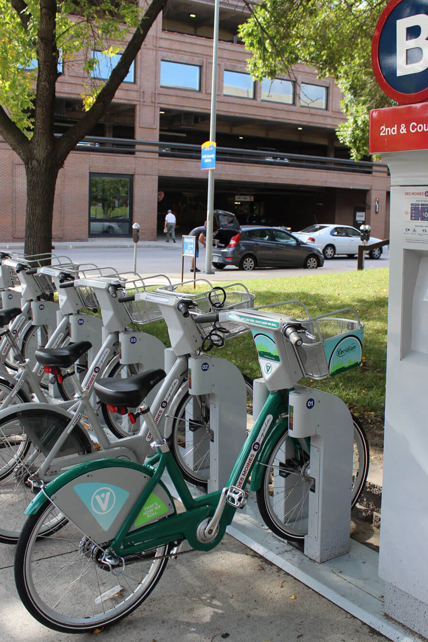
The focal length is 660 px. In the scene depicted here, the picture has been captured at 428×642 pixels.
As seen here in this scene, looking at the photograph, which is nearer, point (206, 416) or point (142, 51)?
point (206, 416)

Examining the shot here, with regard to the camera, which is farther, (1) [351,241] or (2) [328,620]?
(1) [351,241]

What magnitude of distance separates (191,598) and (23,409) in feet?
4.13

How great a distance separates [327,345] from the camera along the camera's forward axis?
10.3 feet

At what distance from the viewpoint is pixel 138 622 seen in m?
2.93

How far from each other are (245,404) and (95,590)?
4.55 ft

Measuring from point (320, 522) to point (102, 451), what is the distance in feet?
3.77

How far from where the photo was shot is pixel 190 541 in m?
3.03

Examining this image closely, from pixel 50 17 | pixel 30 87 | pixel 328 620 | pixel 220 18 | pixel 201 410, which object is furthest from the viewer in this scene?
pixel 220 18

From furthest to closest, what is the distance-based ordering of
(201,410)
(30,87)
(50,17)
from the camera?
(30,87)
(50,17)
(201,410)

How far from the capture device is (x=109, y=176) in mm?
31776

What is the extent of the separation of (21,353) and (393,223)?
12.8 ft

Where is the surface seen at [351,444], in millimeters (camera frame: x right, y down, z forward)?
(704, 636, 3373)

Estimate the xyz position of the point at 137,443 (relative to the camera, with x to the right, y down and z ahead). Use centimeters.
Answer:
(-37, 59, 316)

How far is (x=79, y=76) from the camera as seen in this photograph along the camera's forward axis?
93.2 ft

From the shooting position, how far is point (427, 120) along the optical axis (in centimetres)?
244

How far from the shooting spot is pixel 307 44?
37.5 feet

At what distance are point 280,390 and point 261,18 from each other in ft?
29.6

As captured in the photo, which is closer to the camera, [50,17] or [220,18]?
[50,17]

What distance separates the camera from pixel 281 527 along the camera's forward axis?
3.52 meters

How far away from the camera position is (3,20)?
343 inches

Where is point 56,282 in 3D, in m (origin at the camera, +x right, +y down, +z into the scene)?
(-1.29, -0.32, 5.38)

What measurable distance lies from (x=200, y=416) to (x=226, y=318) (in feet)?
3.34
